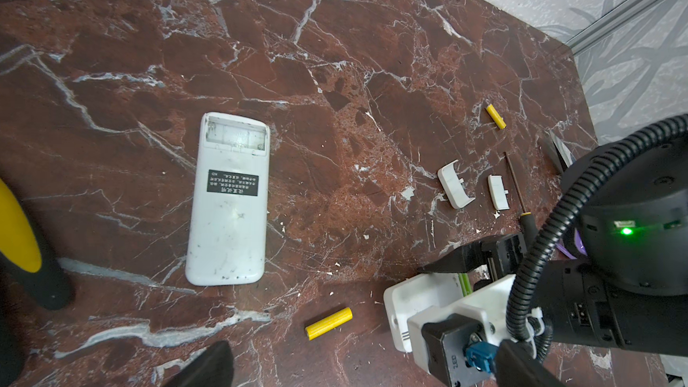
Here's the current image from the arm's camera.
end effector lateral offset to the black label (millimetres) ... left 108
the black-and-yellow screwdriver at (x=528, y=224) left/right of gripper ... right
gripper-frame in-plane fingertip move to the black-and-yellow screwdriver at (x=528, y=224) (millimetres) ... right 250; down 115
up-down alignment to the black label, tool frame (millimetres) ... up 6
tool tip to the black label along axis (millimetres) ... 140
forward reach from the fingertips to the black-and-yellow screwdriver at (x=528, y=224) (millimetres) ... 280
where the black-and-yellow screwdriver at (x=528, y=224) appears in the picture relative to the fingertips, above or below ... above
